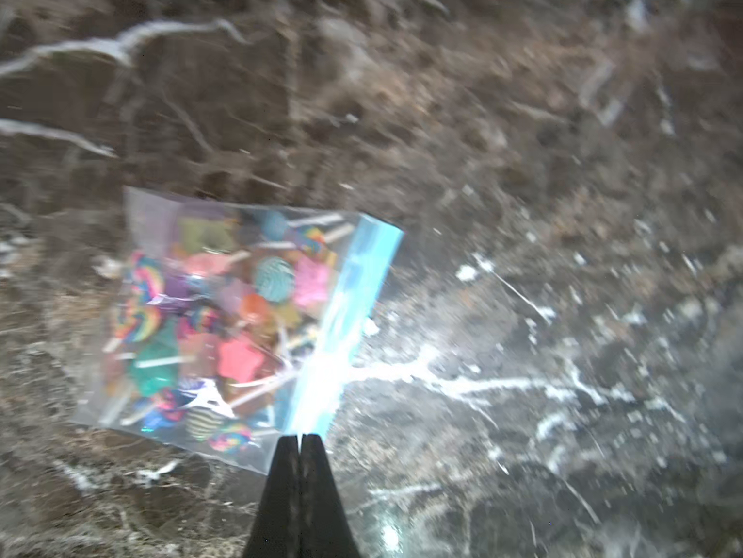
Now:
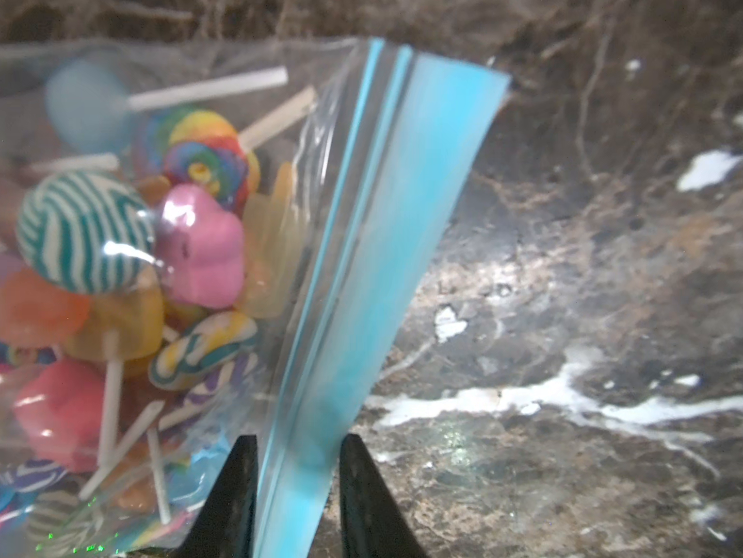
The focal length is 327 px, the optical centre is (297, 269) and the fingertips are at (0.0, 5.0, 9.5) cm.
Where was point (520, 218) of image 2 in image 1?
[400, 281]
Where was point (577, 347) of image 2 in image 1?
[426, 346]
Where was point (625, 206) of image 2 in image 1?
[439, 282]
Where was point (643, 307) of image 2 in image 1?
[451, 328]
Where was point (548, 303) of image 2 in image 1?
[413, 322]
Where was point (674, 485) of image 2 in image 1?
[478, 433]
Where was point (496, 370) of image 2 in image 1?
[392, 355]
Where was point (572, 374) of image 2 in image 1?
[426, 360]
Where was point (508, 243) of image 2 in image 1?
[395, 291]
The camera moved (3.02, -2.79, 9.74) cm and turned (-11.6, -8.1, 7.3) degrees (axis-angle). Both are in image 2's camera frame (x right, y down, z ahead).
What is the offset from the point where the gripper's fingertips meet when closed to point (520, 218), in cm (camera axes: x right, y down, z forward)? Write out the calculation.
Match in image 1: (400, 281)
Lens distortion: small
Without the rotation = (400, 281) rotated by (11.6, 8.1, -7.3) degrees = (452, 196)
Disparity in x = 452 - 520 = -68 px
Pixels from centre = 452 - 297 = 155 px
Depth = (focal length * move right - pixels from centre * move ahead) / disparity = (327 * 3.02 - 155 * 9.74) / (-68) = (987.54 - 1509.7) / (-68) = -522.16 / (-68) = 7.7 cm
Right of the camera = (x - centre x) * depth / focal length = (520 - 297) * 7.7 / 327 = 5.3 cm
Down from the camera = (y - centre y) * depth / focal length = (218 - 269) * 7.7 / 327 = -1.2 cm
Offset = (right, down, depth) - fingertips = (5.3, -1.2, 7.7) - (0.0, 5.0, 9.5) = (5.3, -6.2, -1.8) cm
Would closing now pinch that exact spot? no
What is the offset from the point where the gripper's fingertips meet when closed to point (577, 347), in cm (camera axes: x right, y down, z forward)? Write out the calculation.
Match in image 1: (426, 346)
Lens distortion: small
Without the rotation = (426, 346) rotated by (11.6, 8.1, -7.3) degrees = (484, 261)
Disparity in x = 484 - 577 = -93 px
Pixels from centre = 484 - 297 = 187 px
Depth = (focal length * move right - pixels from centre * move ahead) / disparity = (327 * 3.02 - 187 * 9.74) / (-93) = (987.54 - 1821.38) / (-93) = -833.84 / (-93) = 9.0 cm
Right of the camera = (x - centre x) * depth / focal length = (577 - 297) * 9.0 / 327 = 7.7 cm
Down from the camera = (y - centre y) * depth / focal length = (347 - 269) * 9.0 / 327 = 2.1 cm
Offset = (right, down, depth) - fingertips = (7.7, 2.1, 9.0) - (0.0, 5.0, 9.5) = (7.7, -2.9, -0.5) cm
Would closing now pinch that exact spot? no
